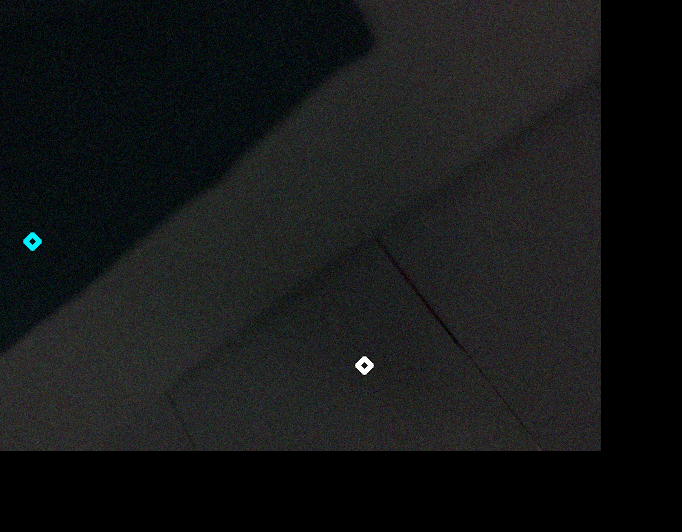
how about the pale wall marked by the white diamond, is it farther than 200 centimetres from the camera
No.

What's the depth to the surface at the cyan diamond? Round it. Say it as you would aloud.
Forty-four centimetres.

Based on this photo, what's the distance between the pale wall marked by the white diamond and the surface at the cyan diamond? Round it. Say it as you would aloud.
Forty-seven centimetres.

